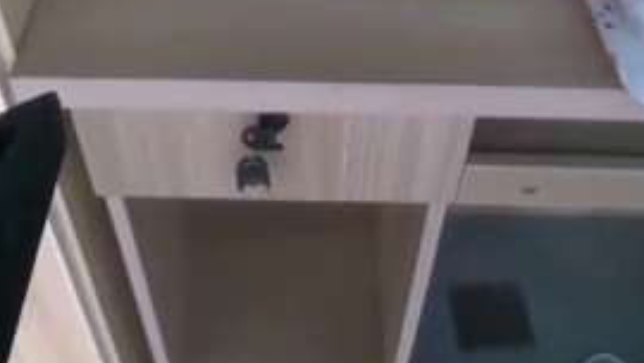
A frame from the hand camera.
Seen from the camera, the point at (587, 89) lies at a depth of 48 cm.
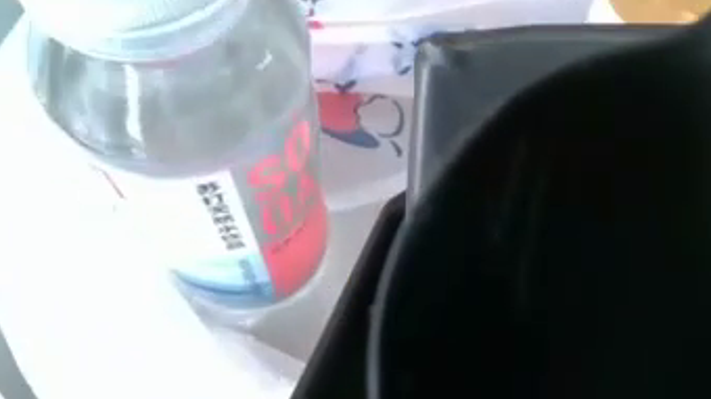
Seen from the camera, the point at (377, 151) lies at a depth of 30 cm.
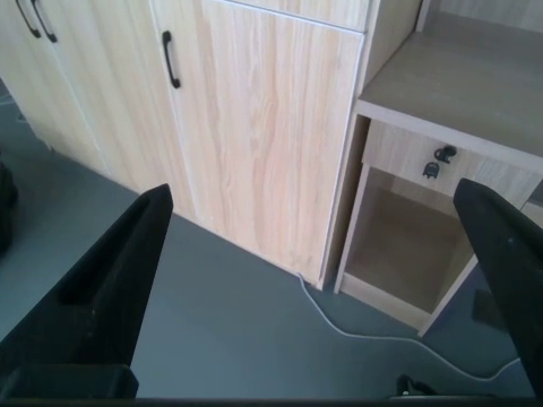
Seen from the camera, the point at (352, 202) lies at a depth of 82 cm.
